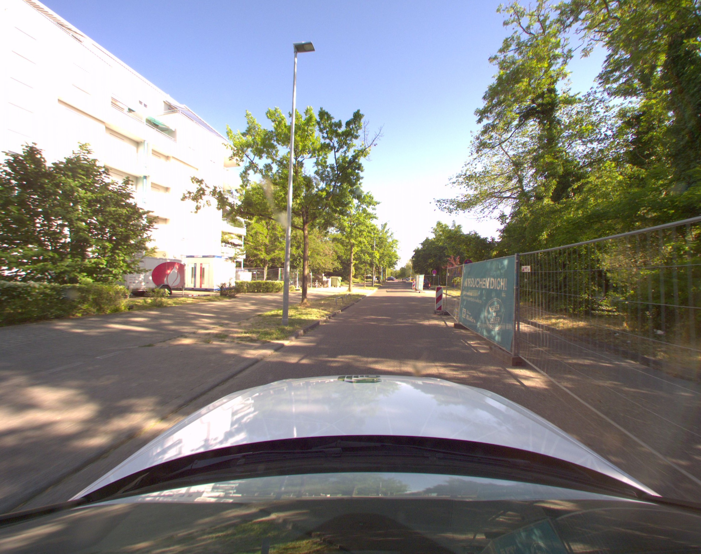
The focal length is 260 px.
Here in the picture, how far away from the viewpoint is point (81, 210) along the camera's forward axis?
7976 millimetres

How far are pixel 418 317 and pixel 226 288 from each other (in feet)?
38.5

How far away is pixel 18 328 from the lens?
20.0 ft

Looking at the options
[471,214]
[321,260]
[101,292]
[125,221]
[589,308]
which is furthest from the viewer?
[321,260]

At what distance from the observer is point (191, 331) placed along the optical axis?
21.9 ft

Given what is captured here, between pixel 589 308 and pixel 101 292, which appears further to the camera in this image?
pixel 589 308

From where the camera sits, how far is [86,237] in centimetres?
783

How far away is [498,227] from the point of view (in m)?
16.0

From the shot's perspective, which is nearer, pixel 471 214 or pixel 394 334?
pixel 394 334

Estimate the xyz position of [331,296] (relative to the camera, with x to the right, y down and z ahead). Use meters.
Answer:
(-1.80, 1.54, 19.43)

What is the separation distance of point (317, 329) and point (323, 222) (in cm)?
1924

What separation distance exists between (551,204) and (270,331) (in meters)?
10.4

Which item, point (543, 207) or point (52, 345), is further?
point (543, 207)

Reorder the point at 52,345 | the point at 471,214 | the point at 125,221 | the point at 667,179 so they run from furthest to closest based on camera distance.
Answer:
the point at 471,214 → the point at 125,221 → the point at 667,179 → the point at 52,345

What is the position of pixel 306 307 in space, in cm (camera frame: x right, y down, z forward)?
(-216, 141, 1158)

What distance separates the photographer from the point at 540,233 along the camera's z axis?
930 cm

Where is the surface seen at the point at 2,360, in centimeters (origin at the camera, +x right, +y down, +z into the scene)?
(-549, 131, 408)

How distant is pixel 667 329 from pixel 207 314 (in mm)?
13200

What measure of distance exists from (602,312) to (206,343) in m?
13.8

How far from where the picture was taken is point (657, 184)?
6015mm

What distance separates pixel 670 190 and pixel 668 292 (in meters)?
2.51

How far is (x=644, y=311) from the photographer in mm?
7029

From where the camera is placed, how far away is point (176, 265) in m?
14.9
